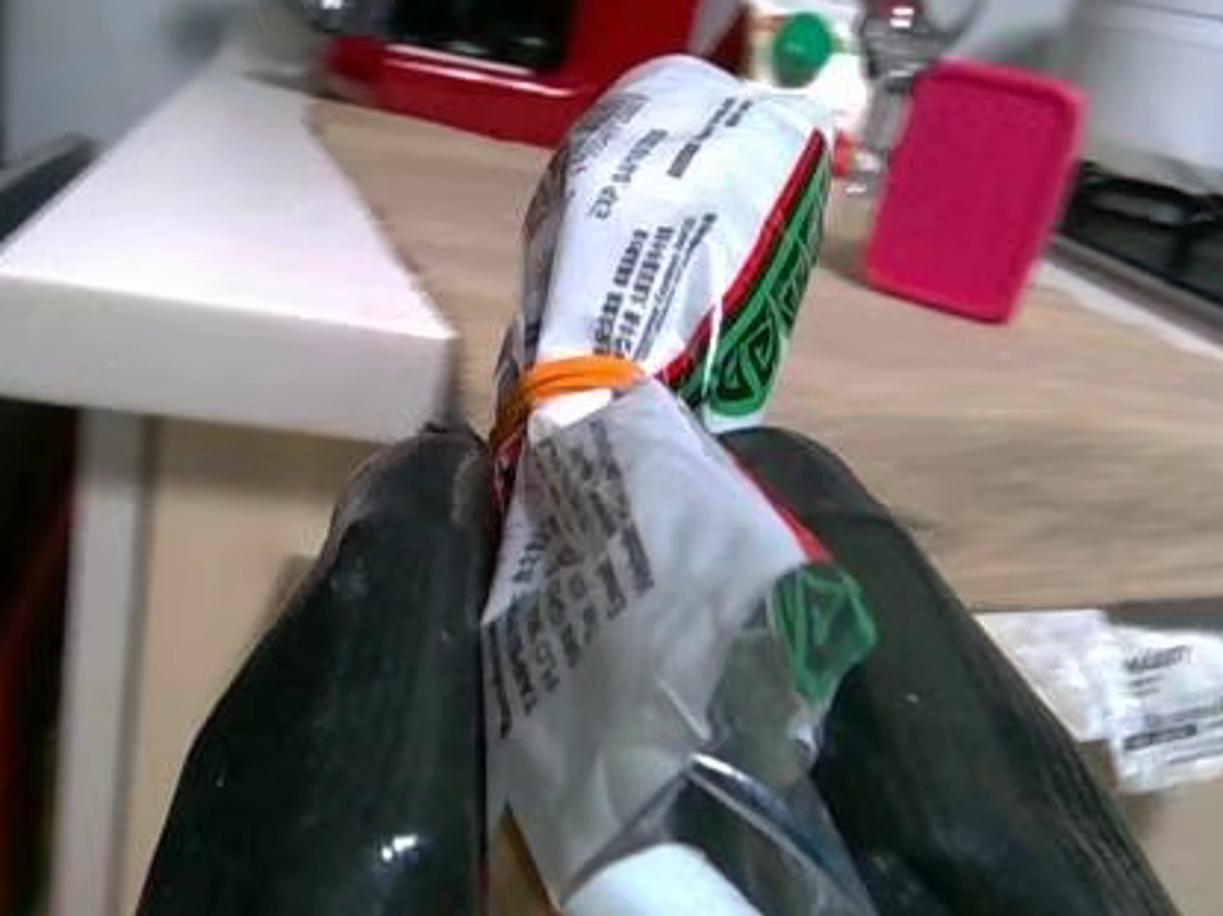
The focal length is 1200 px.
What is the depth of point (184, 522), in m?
0.36
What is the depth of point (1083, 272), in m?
0.64
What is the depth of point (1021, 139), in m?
0.45
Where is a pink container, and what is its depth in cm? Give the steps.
Pixel: (982, 157)
Edge pixels: (941, 306), (1009, 69)
Size in the image = sqrt((1009 - 941)^2 + (306 - 69)^2) = 247 px
True size ≈ 9.2 cm
Depth = focal length * true size / size in the image = 1200 * 9.2 / 247 = 44.7 cm
